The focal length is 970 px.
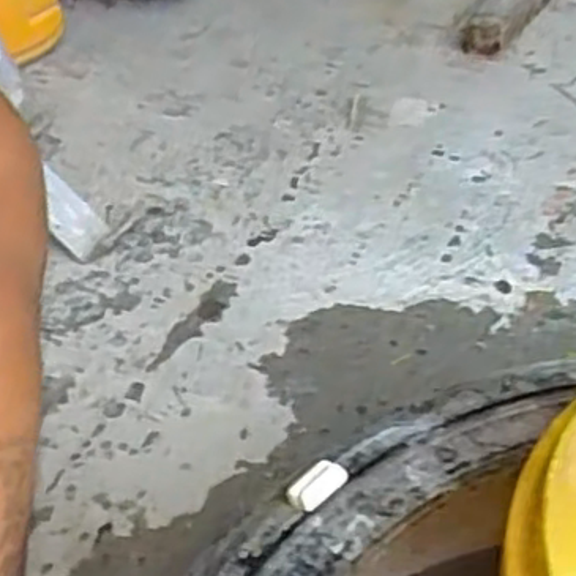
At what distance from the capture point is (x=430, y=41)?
1.440 m

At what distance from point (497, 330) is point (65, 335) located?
1.407 feet

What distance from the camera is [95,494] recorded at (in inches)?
32.32

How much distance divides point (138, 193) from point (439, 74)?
450 millimetres

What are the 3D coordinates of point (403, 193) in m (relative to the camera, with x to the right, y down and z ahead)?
(0.133, -0.108, 1.125)

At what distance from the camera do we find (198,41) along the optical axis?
155.6 centimetres

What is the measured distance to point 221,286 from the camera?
1.029 metres

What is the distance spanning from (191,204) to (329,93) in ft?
0.933

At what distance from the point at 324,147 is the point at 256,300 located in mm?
306

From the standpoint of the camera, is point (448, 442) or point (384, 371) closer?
point (448, 442)

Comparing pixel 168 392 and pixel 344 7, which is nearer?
pixel 168 392

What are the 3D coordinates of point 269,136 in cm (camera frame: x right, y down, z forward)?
(-2.3, -19.2, 126.5)

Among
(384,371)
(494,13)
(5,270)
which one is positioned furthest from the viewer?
(494,13)

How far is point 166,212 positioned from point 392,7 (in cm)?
58.7

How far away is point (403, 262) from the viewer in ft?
3.387

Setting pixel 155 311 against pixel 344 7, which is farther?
pixel 344 7

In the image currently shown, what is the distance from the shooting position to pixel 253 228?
110.7 cm

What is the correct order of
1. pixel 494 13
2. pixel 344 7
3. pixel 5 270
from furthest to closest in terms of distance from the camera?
pixel 344 7, pixel 494 13, pixel 5 270

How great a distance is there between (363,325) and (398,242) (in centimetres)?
14.0

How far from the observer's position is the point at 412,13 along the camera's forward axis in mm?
1479

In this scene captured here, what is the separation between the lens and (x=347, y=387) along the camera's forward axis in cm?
88.8

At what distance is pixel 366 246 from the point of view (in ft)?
3.474

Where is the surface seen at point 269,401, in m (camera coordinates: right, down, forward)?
(-0.018, 0.105, 0.889)
